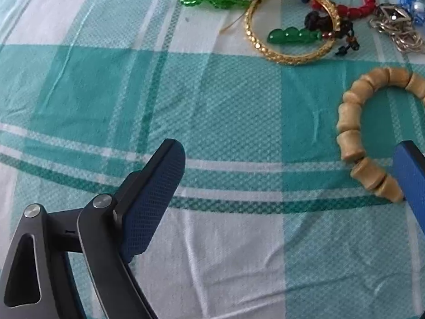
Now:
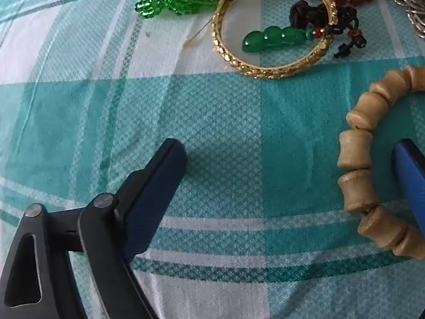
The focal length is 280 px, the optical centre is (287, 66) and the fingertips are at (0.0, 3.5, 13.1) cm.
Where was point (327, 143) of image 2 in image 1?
[329, 113]
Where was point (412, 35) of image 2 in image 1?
[391, 47]
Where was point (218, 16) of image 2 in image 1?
[250, 14]
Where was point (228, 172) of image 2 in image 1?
[256, 127]
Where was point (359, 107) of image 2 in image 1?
[353, 88]
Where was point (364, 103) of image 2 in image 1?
[357, 86]
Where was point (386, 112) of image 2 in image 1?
[371, 95]
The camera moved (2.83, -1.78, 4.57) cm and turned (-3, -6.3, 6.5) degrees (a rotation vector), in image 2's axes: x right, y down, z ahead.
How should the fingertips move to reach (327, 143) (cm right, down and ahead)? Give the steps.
Same point in image 1: (329, 113)
Lens distortion: small
With the camera's turn undone = (329, 113) rotated by (3, 6.3, -6.5) degrees = (365, 92)
Disparity in y = 92 − 143 = -51 px
Pixels from centre = 92 − 66 = 26 px
Depth = (focal length × move down − pixels from centre × move ahead) ÷ disparity = (280 × (-1.78) − 26 × 4.57) ÷ (-51) = (-498.4 − 118.82) ÷ (-51) = -617.22 ÷ (-51) = 12.1 cm
Right of the camera ≈ 1.8 cm
Down from the camera ≈ 3.5 cm
Offset = (right, down, depth) − fingertips = (1.8, 3.5, 12.1) − (0.0, 3.5, 13.1) = (1.8, 0.0, -1.0) cm
Would the fingertips close on that exact spot? yes
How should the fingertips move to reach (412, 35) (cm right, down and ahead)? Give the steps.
Same point in image 1: (391, 47)
Lens distortion: large, but it has little effect on this depth
With the camera's turn undone = (391, 47) rotated by (3, 6.3, -6.5) degrees = (425, 17)
Disparity in y = 17 − 35 = -18 px
Pixels from centre = 17 − 66 = -49 px
Depth = (focal length × move down − pixels from centre × move ahead) ÷ disparity = (280 × (-1.78) − (-49) × 4.57) ÷ (-18) = (-498.4 − (-223.93)) ÷ (-18) = -274.47 ÷ (-18) = 15.2 cm
Right of the camera ≈ 7.3 cm
Down from the camera ≈ -1.8 cm
Offset = (right, down, depth) − fingertips = (7.3, -1.8, 15.2) − (0.0, 3.5, 13.1) = (7.3, -5.3, 2.1) cm
Would the fingertips close on that exact spot? no
